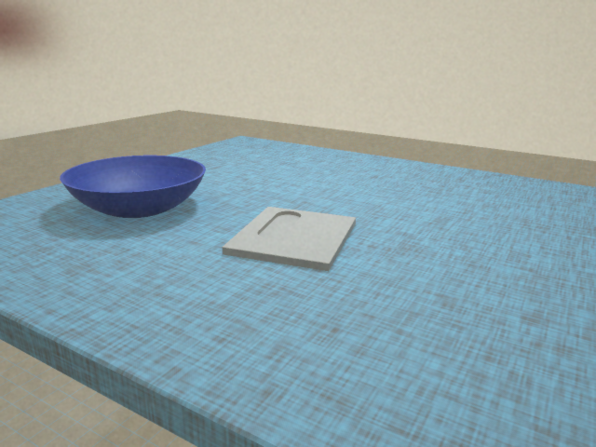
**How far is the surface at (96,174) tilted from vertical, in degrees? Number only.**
33

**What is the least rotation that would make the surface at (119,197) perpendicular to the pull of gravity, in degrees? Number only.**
64

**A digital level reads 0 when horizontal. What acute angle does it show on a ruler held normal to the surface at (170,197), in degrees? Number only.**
35

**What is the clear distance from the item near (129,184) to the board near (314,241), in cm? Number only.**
8.0

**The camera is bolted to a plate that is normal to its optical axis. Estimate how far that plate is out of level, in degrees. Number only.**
69

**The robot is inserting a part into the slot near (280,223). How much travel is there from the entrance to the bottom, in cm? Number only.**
0.5

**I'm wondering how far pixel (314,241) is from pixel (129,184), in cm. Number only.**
28.3

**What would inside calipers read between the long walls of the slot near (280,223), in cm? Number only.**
2.9

